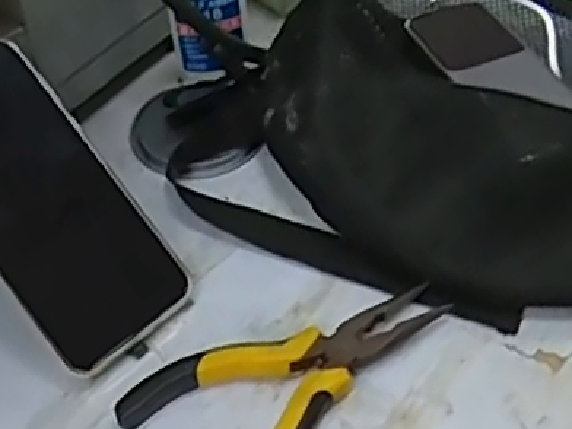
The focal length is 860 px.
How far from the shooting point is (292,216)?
46.9 centimetres

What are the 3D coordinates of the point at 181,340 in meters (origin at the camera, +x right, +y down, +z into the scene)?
(-0.051, 0.061, 0.420)

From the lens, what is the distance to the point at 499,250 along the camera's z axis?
0.420 m

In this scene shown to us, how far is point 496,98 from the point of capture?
1.441 ft

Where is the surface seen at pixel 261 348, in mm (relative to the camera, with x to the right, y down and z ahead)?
(-11, 61, 396)

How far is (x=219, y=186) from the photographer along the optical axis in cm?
48.7

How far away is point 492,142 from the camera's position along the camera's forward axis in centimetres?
42.6

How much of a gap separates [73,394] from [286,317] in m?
0.107

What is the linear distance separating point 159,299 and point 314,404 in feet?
0.319

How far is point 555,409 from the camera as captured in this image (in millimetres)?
387

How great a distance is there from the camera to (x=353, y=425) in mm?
387

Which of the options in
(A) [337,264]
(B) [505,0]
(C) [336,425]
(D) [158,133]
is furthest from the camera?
(B) [505,0]

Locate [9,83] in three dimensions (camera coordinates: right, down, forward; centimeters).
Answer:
(-13.7, -6.4, 41.7)

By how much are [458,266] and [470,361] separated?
0.152 ft

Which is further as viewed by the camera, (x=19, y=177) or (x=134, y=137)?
(x=134, y=137)

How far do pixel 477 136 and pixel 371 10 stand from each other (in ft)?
0.502

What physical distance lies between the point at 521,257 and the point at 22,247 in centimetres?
24.0

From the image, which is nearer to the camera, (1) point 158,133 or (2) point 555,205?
(2) point 555,205

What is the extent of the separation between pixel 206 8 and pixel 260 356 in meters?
0.221

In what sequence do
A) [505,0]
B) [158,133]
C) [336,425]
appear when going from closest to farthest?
[336,425] → [158,133] → [505,0]

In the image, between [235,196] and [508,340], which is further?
[235,196]

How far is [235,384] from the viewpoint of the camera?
0.403 metres

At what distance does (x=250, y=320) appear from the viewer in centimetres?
42.5
